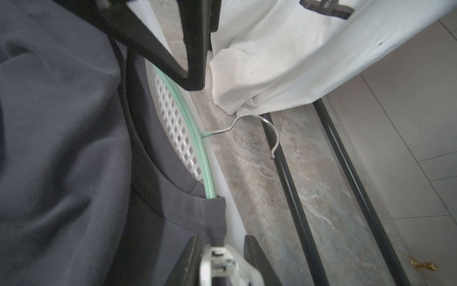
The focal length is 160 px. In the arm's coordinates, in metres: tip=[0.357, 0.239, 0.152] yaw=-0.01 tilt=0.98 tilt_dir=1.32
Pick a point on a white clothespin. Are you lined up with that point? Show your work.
White clothespin: at (222, 262)
Where the gripper would land if it went straight down: (222, 243)
Offset right in the picture ≈ -0.007 m
Offset up in the picture ≈ -0.007 m
Picture right, in the arm's axes = (cos(yaw), sin(yaw)) = (cos(-0.01), sin(-0.01)) = (1.000, -0.010)
Picture up, in the arm's axes = (-sin(yaw), cos(yaw)) = (0.010, 1.000)
Move = offset right · picture right + offset up · picture up = -0.007 · (1.000, -0.010) + (-0.007) · (0.010, 1.000) = (-0.007, -0.007) m
New position = tip + move = (0.357, 0.239) + (-0.007, -0.007) = (0.350, 0.232) m
Distance to move = √((-0.007)² + (-0.007)²) = 0.010 m
Lined up (within 0.02 m)? 0.010 < 0.02, so yes
